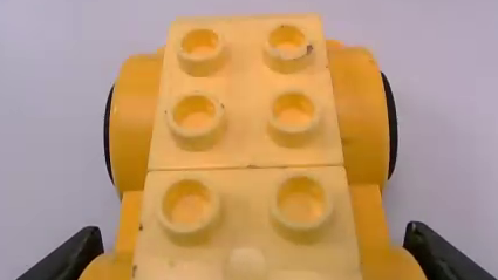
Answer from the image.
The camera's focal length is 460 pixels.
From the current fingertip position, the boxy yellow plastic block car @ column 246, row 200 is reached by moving 0 centimeters left, 3 centimeters up and 2 centimeters back.
